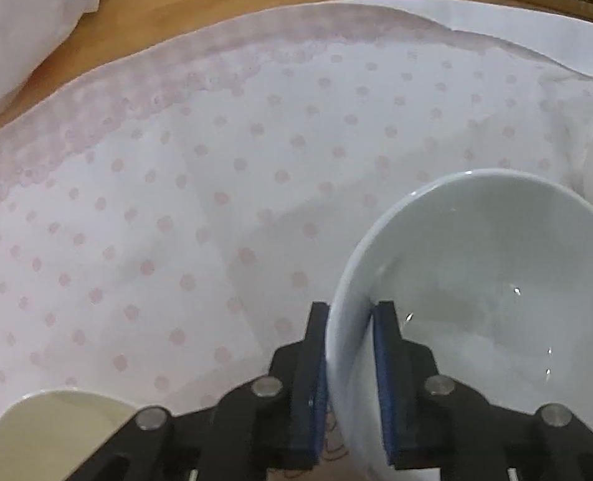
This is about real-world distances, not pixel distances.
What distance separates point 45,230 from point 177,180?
84 mm

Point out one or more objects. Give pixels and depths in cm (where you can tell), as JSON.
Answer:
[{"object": "pale grey-white bowl", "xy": [509, 322], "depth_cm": 14.1}, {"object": "cream plate", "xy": [42, 453]}, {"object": "pink-dotted cloth", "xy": [136, 198], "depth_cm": 18.1}]

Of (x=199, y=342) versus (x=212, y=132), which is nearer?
(x=199, y=342)

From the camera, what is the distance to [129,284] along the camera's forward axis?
0.543 feet

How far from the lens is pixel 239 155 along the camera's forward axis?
18.8cm

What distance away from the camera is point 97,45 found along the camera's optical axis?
22.8 centimetres

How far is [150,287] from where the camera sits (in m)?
0.17

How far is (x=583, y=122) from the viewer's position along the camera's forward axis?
190 mm

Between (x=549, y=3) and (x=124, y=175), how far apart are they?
0.36m

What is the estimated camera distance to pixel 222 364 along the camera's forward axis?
0.499ft

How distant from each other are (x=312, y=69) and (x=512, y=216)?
5.73 inches

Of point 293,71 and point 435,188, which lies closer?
point 435,188

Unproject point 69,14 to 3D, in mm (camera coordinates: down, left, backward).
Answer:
(-148, 164, -194)

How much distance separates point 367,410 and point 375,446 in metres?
0.01

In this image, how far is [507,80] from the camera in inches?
7.92

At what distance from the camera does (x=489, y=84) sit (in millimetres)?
202

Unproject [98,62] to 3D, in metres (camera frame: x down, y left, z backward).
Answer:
(-0.120, 0.144, -0.221)

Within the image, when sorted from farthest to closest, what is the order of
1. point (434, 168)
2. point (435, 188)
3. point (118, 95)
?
1. point (118, 95)
2. point (434, 168)
3. point (435, 188)
